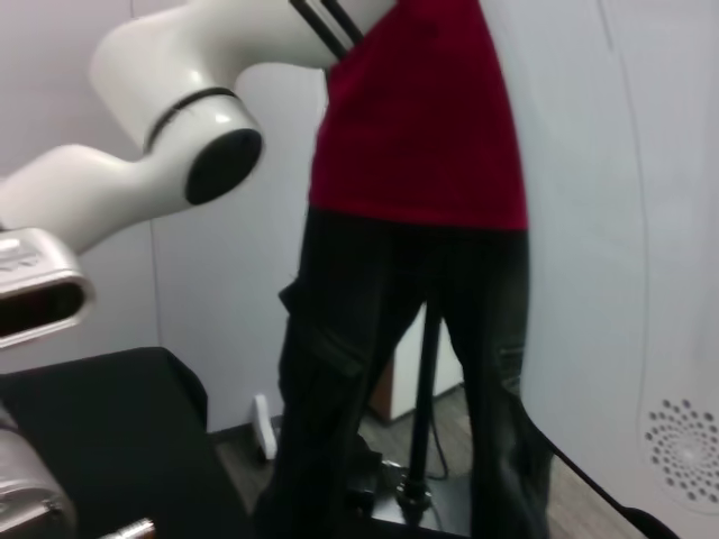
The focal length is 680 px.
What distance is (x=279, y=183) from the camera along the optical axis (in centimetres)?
144.6

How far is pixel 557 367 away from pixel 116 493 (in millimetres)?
418

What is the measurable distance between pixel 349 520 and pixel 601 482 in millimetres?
1148

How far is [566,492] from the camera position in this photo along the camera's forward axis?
5.266 ft

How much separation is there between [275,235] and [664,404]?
1255 millimetres

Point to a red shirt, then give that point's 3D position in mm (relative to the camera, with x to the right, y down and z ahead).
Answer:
(416, 125), at (79, -181, 842)

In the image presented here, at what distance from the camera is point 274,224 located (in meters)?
1.48

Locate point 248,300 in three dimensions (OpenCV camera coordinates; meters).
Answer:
(-0.230, 0.062, 1.525)

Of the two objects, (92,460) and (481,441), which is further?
(481,441)

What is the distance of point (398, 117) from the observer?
0.84 meters

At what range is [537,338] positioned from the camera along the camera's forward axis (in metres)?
0.35

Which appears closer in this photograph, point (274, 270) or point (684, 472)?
point (684, 472)

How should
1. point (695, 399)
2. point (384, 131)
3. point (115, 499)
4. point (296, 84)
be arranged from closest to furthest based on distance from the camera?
1. point (695, 399)
2. point (115, 499)
3. point (384, 131)
4. point (296, 84)

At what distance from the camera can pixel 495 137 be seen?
2.746 feet

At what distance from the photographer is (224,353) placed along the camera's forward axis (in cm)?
155.2

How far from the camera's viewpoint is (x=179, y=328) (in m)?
1.46

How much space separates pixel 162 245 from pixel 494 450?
29.11 inches

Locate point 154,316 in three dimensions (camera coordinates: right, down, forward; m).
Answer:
(-0.405, 0.090, 1.410)
